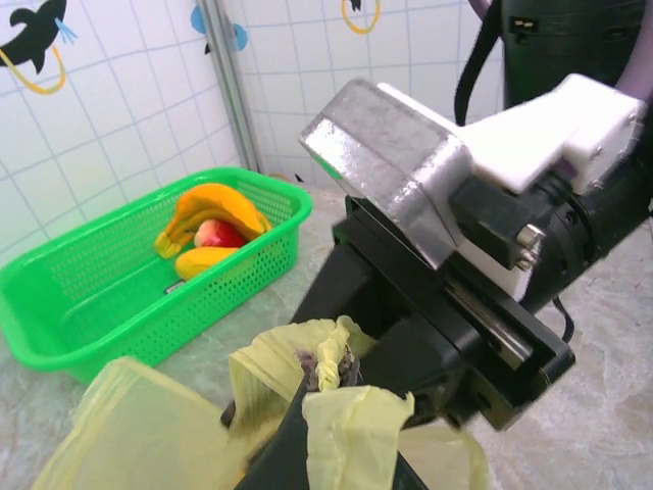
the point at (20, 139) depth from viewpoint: 0.512 m.
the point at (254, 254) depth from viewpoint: 0.494 m.
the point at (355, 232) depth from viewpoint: 0.153 m.
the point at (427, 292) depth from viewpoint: 0.135 m.
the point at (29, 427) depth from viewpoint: 0.422 m.
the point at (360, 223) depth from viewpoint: 0.156 m.
